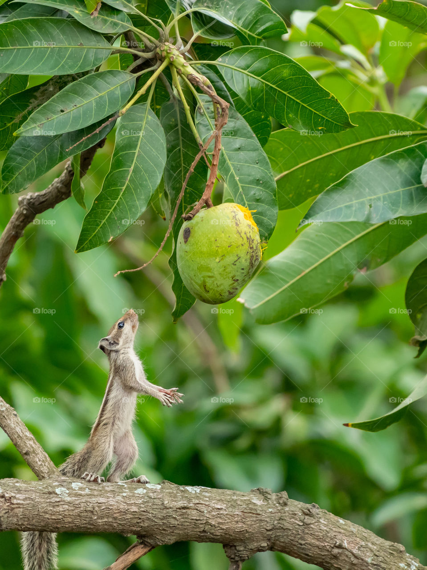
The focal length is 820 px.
depth order the thin brown twig near column 213, row 166 vs the mango tree leaf near column 174, row 185 - farther: mango tree leaf
the green mango near column 218, row 252 depth value (cm): 63
the mango tree leaf near column 174, row 185 maximum length (cm): 20
